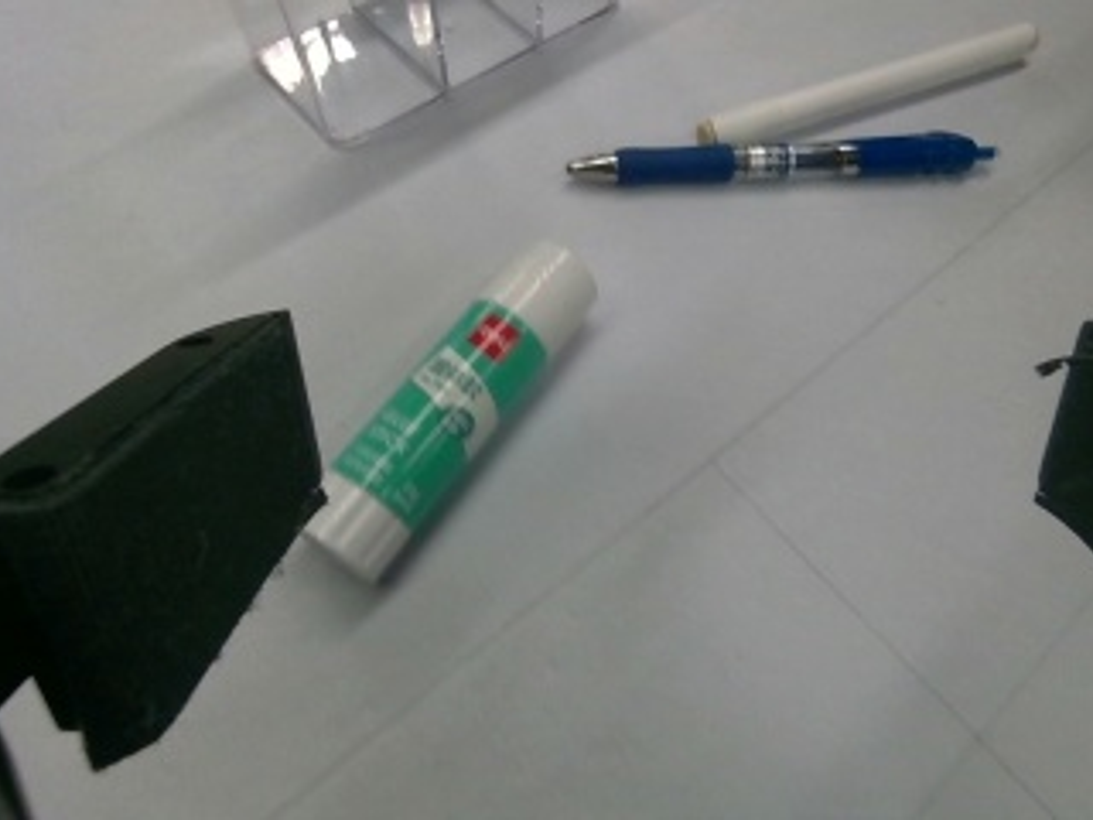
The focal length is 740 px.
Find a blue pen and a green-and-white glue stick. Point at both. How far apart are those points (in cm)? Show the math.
Blue pen: pixel (927, 155), depth: about 25.1 cm
Green-and-white glue stick: pixel (394, 473), depth: about 17.0 cm
Difference in the image plane: about 18.5 cm
Depth difference = 25.1 - 17.0 = 8.1 cm
Distance = sqrt(difference in the image plane^2 + depth difference^2) = sqrt(18.5^2 + 8.1^2) = 20.2 cm
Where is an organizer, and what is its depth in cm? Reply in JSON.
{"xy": [363, 59], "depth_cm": 26.3}
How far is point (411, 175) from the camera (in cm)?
24.0
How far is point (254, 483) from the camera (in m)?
0.08
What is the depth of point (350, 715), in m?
0.17
